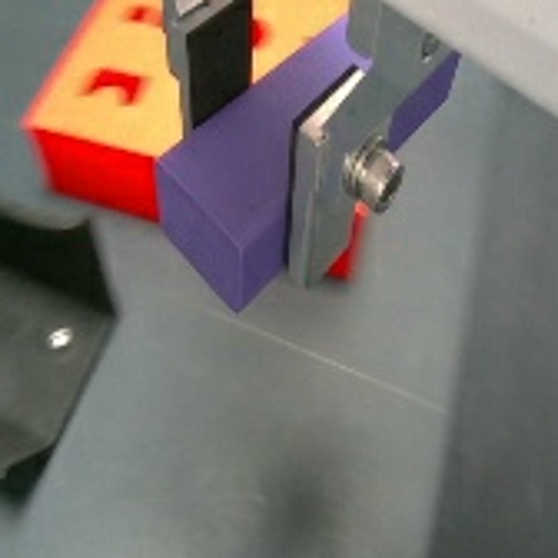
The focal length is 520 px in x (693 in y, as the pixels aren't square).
From this vantage point, how far off is the surface at [250, 270]? -> Roughly 5.3 inches.
The surface at [81, 460]: less than 20 inches from camera? -> Yes.
How far from the camera would you say the surface at [380, 337] is? -> Roughly 13.0 inches.
Pick the nearer of the surface at [410, 519] and the surface at [51, 88]. -> The surface at [410, 519].
The surface at [489, 161] is less than 24 inches from camera, true? -> Yes.
Has the surface at [549, 137] got more than 30 inches of space between it and the camera? -> No.
